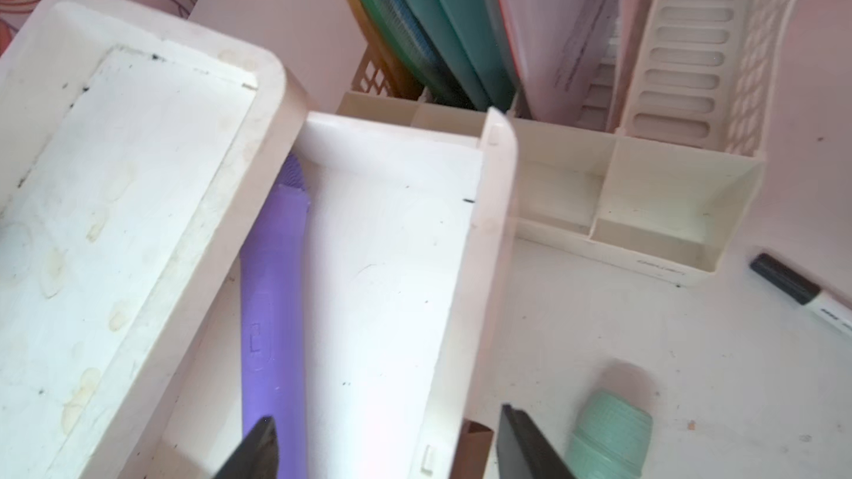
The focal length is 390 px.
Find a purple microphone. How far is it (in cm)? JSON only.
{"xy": [271, 299], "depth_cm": 21.7}
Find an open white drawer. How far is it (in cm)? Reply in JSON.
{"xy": [488, 237], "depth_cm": 16.1}
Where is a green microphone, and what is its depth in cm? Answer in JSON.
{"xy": [608, 445], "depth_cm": 27.0}
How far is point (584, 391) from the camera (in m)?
0.32
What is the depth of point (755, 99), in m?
0.29
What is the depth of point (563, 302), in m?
0.35
